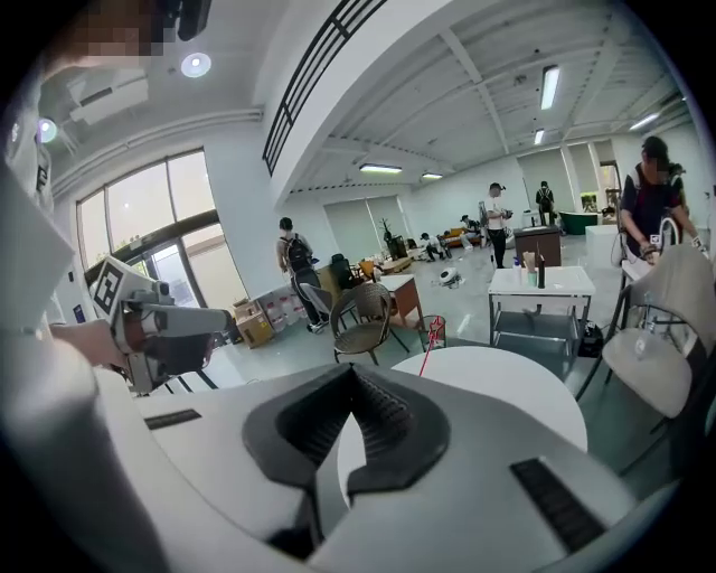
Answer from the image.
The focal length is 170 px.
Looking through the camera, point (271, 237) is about 347.3 cm away.
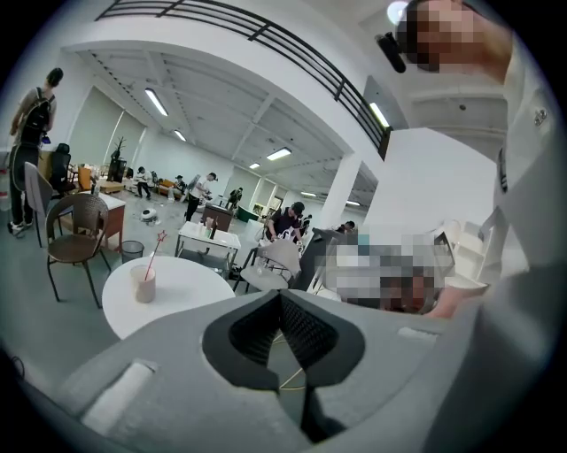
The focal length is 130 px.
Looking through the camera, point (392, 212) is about 196.6 cm away.
